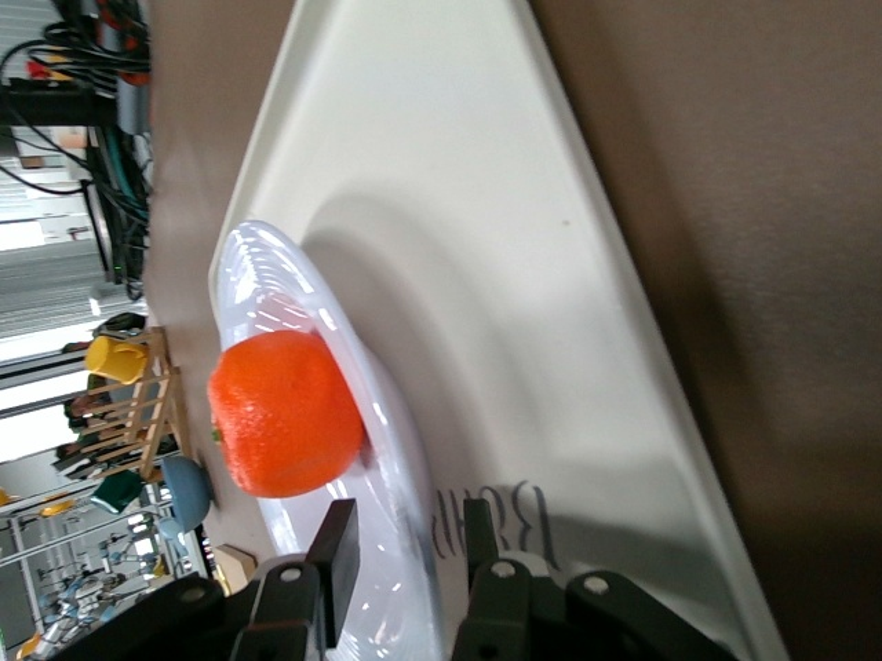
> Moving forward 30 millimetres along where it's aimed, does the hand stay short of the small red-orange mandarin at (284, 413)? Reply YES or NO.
YES
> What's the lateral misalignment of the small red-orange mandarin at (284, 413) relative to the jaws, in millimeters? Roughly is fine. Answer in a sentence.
The lateral offset of the small red-orange mandarin at (284, 413) from the gripper fingertips is 51 millimetres left.
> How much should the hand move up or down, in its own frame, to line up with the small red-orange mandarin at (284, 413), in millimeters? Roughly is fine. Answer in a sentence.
The vertical component of the small red-orange mandarin at (284, 413)'s offset from the gripper axis, in the wrist image, is 23 millimetres up.
